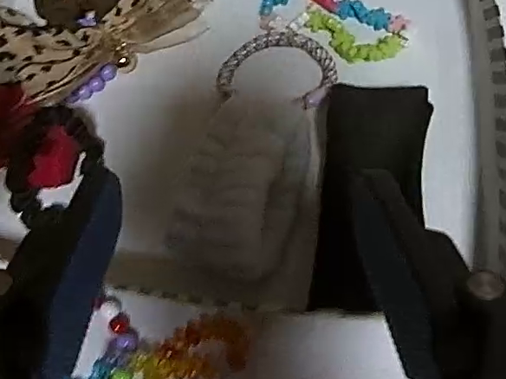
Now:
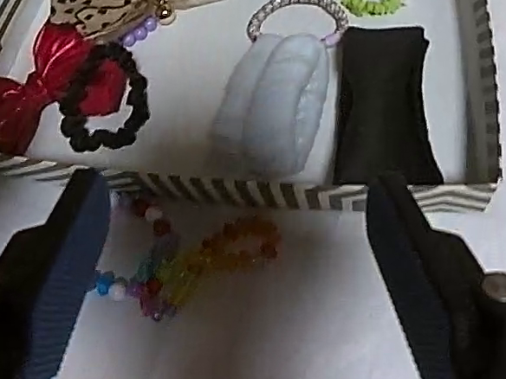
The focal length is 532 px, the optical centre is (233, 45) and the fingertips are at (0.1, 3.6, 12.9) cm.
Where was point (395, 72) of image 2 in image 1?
[390, 149]
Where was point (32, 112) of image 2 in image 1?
out of view
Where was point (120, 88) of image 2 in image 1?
[72, 158]
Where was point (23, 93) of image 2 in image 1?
out of view
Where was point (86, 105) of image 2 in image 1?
[34, 178]
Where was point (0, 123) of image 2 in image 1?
out of view
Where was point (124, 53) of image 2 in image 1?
[73, 116]
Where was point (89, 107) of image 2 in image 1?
[38, 180]
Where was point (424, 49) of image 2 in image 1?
[426, 117]
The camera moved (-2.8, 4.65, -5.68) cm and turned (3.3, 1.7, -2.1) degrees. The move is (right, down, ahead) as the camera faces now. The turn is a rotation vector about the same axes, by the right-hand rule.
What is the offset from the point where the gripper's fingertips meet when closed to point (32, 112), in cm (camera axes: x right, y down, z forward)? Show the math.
Match in image 1: out of view, so can't triangulate
Depth ≈ 33.0 cm
Right of the camera ≈ -13.2 cm
Down from the camera ≈ 4.5 cm
From the fingertips = (right, down, depth) − fingertips = (-13.2, 4.5, 33.0) − (0.1, 3.6, 12.9) = (-13.3, 0.9, 20.1) cm
Would closing now pinch that exact spot? no
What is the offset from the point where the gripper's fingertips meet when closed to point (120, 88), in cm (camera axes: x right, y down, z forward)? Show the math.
Match in image 1: (72, 158)
Lens distortion: small
Corrected for the turn = (72, 158) rotated by (-3.3, -1.7, 2.1) degrees = (48, 185)
Disparity in y = 185 − 88 = 97 px
Pixels from centre = 185 − 45 = 140 px
Depth = (focal length × move down − pixels from centre × move ahead) / disparity = (532 × 4.65 − 140 × (-5.68)) / 97 = (2473.8 − (-795.2)) / 97 = 3269 / 97 = 33.7 cm
Right of the camera = (x − centre x) × depth / focal length = (120 − 233) × 33.7 / 532 = -7.2 cm
Down from the camera = (y − centre y) × depth / focal length = (88 − 45) × 33.7 / 532 = 2.7 cm
From the fingertips = (right, down, depth) − fingertips = (-7.2, 2.7, 33.7) − (0.1, 3.6, 12.9) = (-7.3, -0.9, 20.8) cm
Would closing now pinch that exact spot? no
